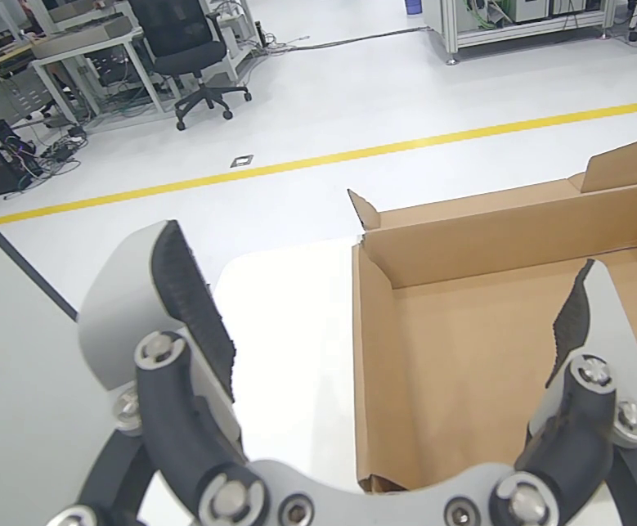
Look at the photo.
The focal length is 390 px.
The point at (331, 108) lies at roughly 2.71 m from the camera.
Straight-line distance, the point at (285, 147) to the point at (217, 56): 1.18 m.
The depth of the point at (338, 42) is 3.87 m.
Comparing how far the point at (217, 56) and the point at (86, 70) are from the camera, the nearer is the point at (217, 56).
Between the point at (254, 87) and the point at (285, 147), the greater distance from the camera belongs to the point at (254, 87).
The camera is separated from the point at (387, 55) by 3.24 m.
